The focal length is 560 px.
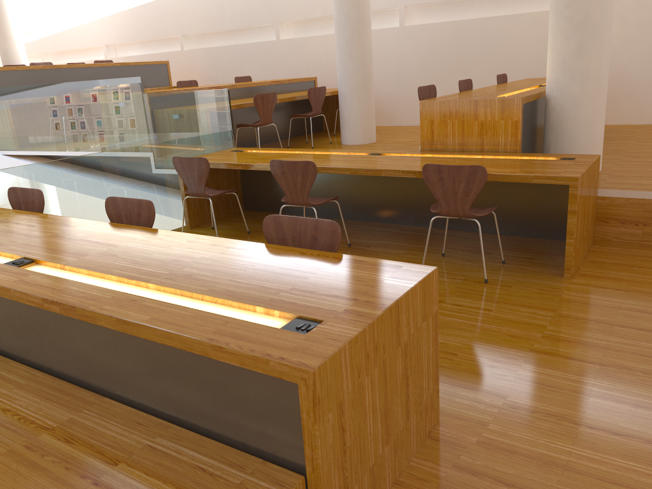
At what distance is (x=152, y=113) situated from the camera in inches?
228

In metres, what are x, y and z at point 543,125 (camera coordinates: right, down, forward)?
(1.76, -0.97, 4.58)

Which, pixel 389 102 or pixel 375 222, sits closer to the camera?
pixel 375 222

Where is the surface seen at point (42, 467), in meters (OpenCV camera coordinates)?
(-0.77, 0.60, 1.53)

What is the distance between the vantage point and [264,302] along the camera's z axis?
1710mm

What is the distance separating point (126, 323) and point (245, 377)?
45 cm

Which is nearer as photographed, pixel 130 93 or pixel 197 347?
pixel 197 347

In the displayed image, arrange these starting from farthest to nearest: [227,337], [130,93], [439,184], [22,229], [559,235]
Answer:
1. [130,93]
2. [559,235]
3. [439,184]
4. [22,229]
5. [227,337]

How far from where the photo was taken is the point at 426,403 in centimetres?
195

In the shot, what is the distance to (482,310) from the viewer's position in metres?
2.97

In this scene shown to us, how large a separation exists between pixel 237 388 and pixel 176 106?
4653mm

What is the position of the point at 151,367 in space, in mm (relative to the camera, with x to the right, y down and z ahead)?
(-521, 367, 1683)

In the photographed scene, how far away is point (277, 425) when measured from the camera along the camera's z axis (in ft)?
4.75

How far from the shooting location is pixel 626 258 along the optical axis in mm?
3555

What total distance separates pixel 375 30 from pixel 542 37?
7.73 ft

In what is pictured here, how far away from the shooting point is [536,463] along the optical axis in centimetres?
183

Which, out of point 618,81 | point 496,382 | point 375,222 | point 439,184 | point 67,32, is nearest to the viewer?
point 496,382

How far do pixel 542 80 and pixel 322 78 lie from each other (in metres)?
3.80

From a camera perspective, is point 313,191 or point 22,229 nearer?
point 22,229

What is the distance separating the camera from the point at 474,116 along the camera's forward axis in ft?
13.5

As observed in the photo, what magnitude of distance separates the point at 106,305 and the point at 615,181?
11.7ft

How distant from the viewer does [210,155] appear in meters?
5.01

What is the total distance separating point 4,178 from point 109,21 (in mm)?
8572
